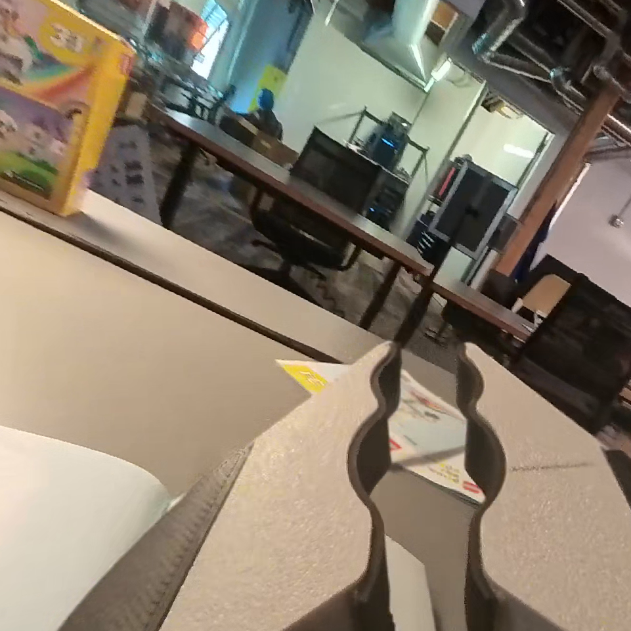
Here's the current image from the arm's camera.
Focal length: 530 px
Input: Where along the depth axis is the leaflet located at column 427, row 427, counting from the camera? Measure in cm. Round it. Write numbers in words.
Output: Forty-one centimetres.
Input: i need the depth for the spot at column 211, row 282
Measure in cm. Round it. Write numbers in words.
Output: Fifty-three centimetres.
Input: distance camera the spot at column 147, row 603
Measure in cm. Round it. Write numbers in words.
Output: Seven centimetres.
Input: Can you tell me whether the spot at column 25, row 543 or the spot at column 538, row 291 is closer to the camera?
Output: The spot at column 25, row 543.
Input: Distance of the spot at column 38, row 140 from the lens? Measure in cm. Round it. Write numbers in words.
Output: Forty-eight centimetres.
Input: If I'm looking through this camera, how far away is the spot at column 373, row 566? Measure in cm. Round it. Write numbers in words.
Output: Seven centimetres.
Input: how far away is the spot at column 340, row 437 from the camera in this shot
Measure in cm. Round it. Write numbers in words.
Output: Ten centimetres.
